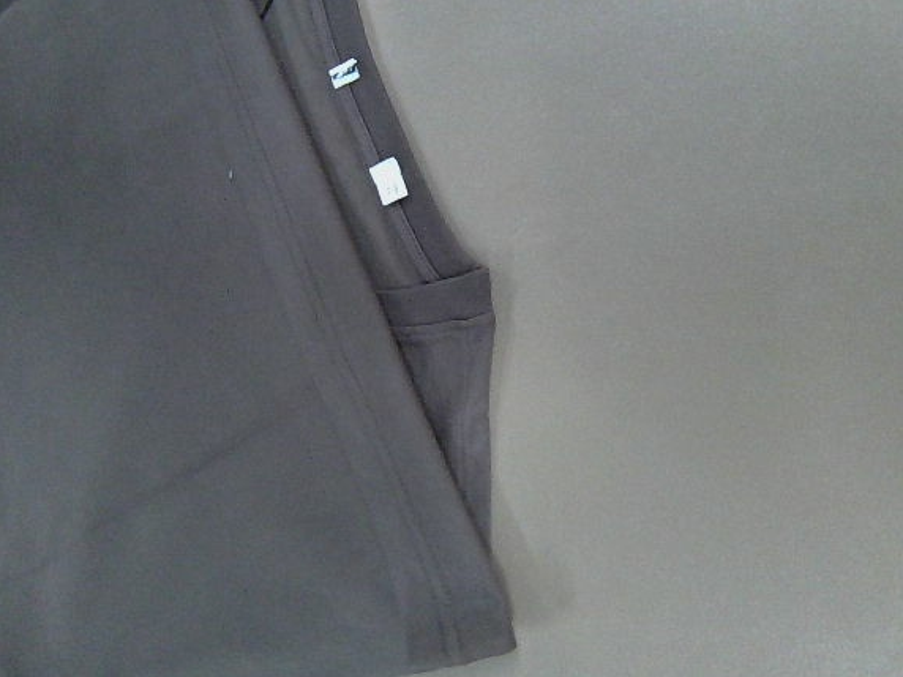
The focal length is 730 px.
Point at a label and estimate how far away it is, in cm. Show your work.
Position in the image: (385, 174)
Endpoints: (381, 162), (397, 200)
Size in pixels = √((397 − 381)² + (200 − 162)²) = 41 px
Actual size ≈ 1.8 cm
Distance = focal length × actual size / size in pixels = 730 × 1.8 / 41 = 32.0 cm
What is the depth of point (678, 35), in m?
0.281
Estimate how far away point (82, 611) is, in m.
0.372
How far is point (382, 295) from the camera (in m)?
0.321
